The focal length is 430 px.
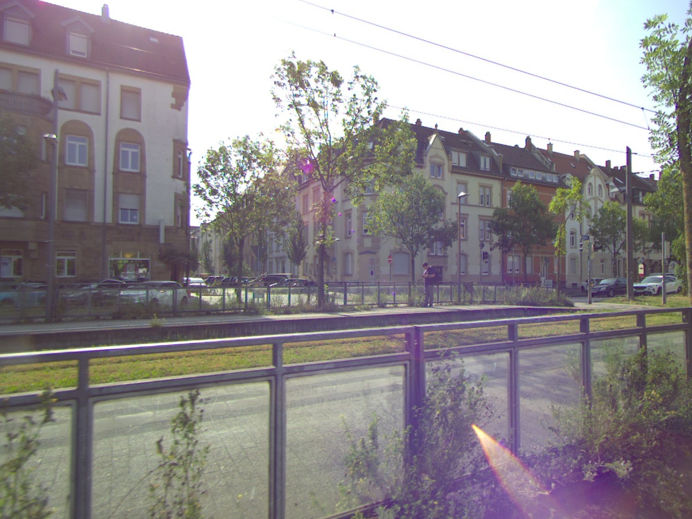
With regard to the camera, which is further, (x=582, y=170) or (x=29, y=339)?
(x=582, y=170)

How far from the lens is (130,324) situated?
10125mm

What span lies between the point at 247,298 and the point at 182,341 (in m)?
4.26

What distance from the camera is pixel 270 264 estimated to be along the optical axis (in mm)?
64810

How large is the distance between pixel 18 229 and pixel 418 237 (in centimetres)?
2498

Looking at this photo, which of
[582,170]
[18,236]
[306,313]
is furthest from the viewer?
[582,170]

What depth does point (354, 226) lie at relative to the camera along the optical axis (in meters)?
40.6

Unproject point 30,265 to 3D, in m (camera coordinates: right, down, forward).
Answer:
(-19.60, 0.39, 28.36)

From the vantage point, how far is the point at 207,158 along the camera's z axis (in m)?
23.6

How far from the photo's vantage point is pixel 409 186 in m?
30.9

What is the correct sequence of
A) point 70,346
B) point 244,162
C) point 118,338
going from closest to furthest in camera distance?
point 70,346 → point 118,338 → point 244,162

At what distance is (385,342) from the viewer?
9.51m

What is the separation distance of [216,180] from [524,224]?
27673mm

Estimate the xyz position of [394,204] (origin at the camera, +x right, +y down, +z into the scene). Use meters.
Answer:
(3.24, -3.54, 28.62)

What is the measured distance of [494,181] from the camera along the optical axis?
1831 inches

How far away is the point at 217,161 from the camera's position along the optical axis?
23860mm

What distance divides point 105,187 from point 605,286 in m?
35.8

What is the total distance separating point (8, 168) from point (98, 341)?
14.0m

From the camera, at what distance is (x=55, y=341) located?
941 centimetres

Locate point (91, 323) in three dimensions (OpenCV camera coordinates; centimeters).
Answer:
(-589, 143, 1044)

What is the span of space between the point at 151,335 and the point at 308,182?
41.5m

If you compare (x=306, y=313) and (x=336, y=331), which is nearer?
(x=336, y=331)

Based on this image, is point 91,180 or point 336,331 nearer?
point 336,331
